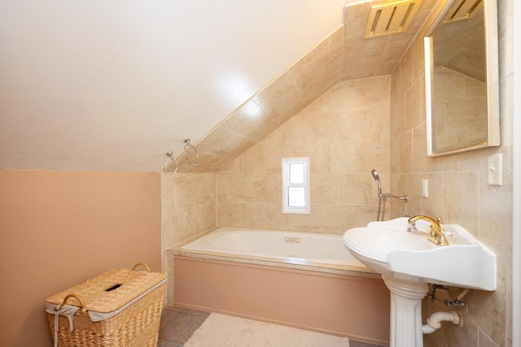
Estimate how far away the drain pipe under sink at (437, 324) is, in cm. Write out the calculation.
Opposite edges: (421, 328), (462, 317)
True span ≈ 21.4 cm
Span in pixels = sqrt((462 - 421)^2 + (328 - 317)^2) = 42 px
Focal length ≈ 210 px
Depth = focal length * true span / span in pixels = 210 * 21.4 / 42 = 107.0 cm
